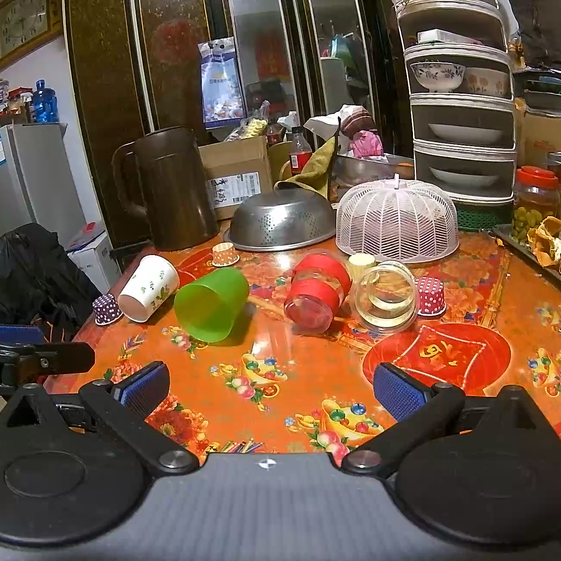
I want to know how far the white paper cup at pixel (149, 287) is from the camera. Around 16.2 in.
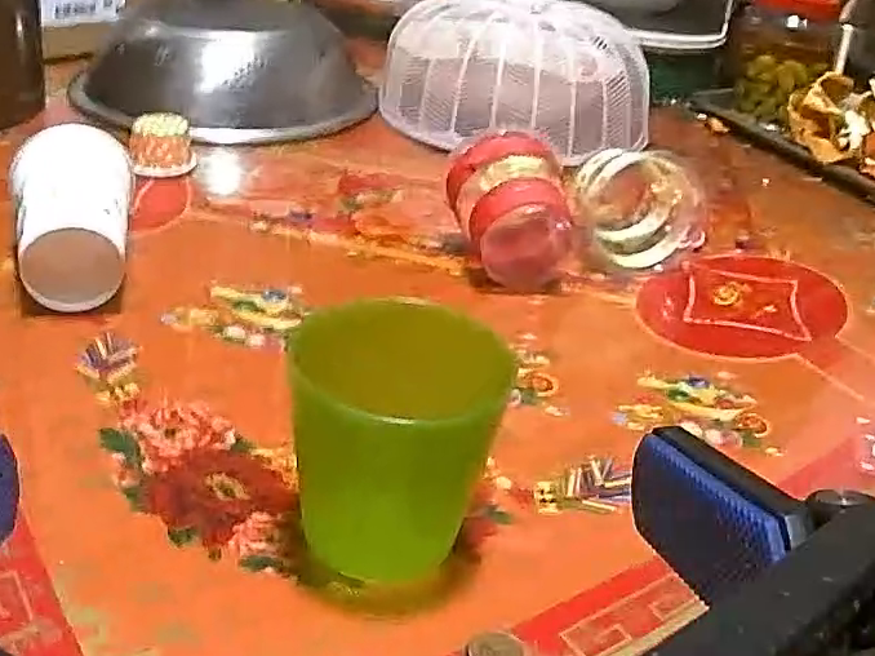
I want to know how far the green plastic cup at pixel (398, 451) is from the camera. Around 11.0 in.
